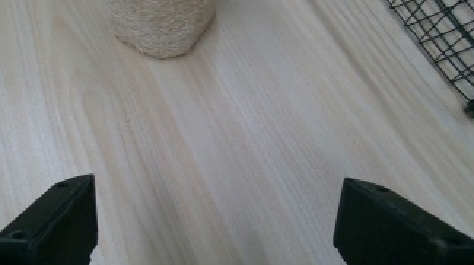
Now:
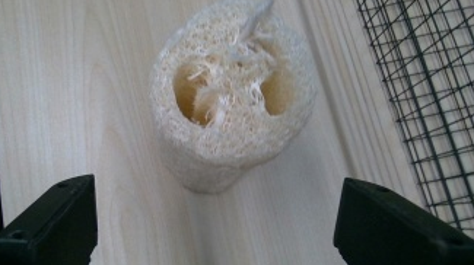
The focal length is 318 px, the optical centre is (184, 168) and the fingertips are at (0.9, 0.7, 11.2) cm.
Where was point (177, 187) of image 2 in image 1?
[138, 59]
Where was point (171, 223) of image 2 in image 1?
[139, 95]
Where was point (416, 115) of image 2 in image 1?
out of view
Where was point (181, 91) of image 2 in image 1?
out of view
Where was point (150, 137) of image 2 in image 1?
[102, 20]
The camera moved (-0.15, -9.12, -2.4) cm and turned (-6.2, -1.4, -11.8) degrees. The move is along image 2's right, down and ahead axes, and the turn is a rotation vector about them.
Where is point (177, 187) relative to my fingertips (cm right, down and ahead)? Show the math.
In image 1: (138, 59)
Lens distortion: small
With the camera's turn undone = (138, 59) rotated by (6.2, 1.4, 11.8) degrees = (172, 13)
Parallax in y = 13 - 187 = -174 px
Pixels from centre = 13 - 168 = -155 px
Depth = (focal length × move down - pixels from centre × move ahead) / parallax = (318 × (-9.12) - (-155) × (-2.4)) / (-174) = (-2900.16 - 372) / (-174) = -3272.16 / (-174) = 18.8 cm
Right of the camera = (x - centre x) × depth / focal length = (177 - 184) × 18.8 / 318 = -0.4 cm
Down from the camera = (y - centre y) × depth / focal length = (187 - 168) × 18.8 / 318 = 1.1 cm
From the fingertips = (right, down, depth) - fingertips = (-0.4, 1.1, 18.8) - (0.9, 0.7, 11.2) = (-1.3, 0.4, 7.6) cm
Between the fingers? no
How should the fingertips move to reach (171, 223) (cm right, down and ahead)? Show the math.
In image 1: (139, 95)
Lens distortion: small
With the camera's turn undone = (139, 95) rotated by (6.2, 1.4, 11.8) degrees = (165, 51)
Parallax in y = 51 - 223 = -172 px
Pixels from centre = 51 - 168 = -117 px
Depth = (focal length × move down - pixels from centre × move ahead) / parallax = (318 × (-9.12) - (-117) × (-2.4)) / (-172) = (-2900.16 - 280.8) / (-172) = -3180.96 / (-172) = 18.5 cm
Right of the camera = (x - centre x) × depth / focal length = (171 - 184) × 18.5 / 318 = -0.8 cm
Down from the camera = (y - centre y) × depth / focal length = (223 - 168) × 18.5 / 318 = 3.2 cm
From the fingertips = (right, down, depth) - fingertips = (-0.8, 3.2, 18.5) - (0.9, 0.7, 11.2) = (-1.7, 2.5, 7.3) cm
Between the fingers? no
